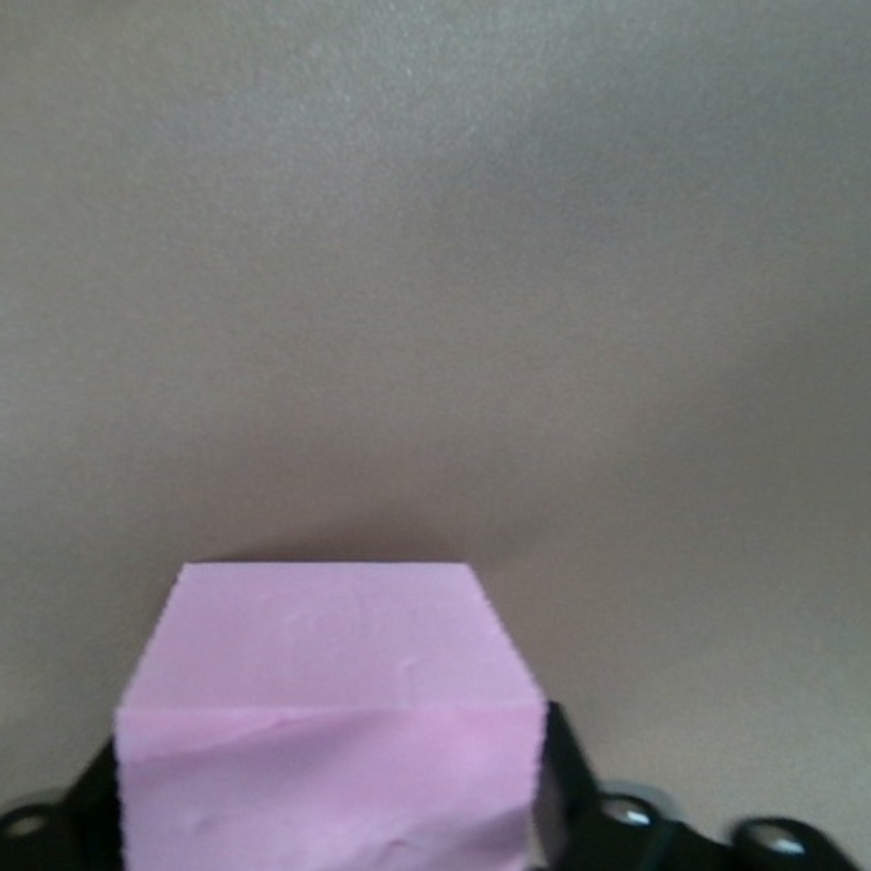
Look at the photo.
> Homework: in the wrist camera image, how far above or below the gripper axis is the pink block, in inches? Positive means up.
+1.1
